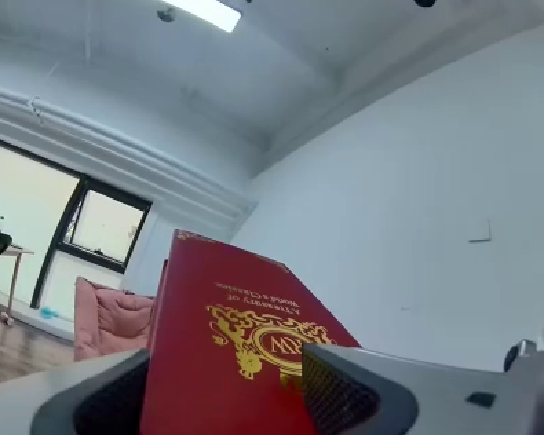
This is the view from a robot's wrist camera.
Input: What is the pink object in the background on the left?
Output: It is a padded chair.
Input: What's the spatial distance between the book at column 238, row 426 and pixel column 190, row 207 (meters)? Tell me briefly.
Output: About 2.51 m apart.
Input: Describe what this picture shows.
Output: A gripper's dark-padded jaws are around a red book with gold decoration in a white-walled room with a pink chair and black-framed windows in the background.
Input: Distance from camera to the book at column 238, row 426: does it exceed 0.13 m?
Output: No
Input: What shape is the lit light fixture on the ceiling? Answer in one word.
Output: Rectangular
